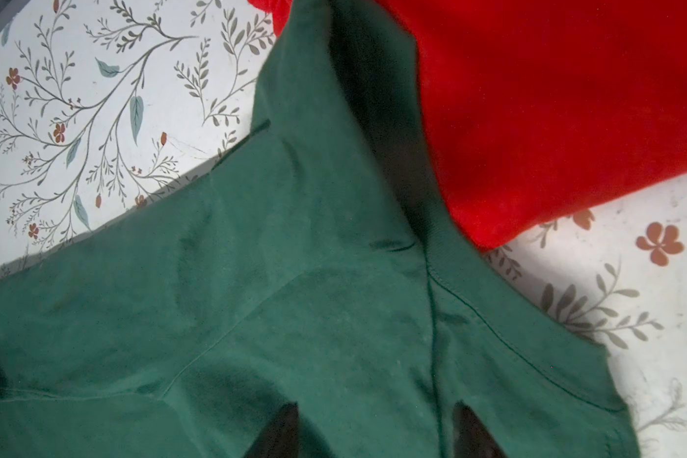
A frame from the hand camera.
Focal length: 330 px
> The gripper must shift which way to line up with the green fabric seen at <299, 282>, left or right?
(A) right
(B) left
B
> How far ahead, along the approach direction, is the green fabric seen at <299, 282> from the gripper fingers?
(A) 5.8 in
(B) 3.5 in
B
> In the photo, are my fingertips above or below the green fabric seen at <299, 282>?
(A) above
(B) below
B
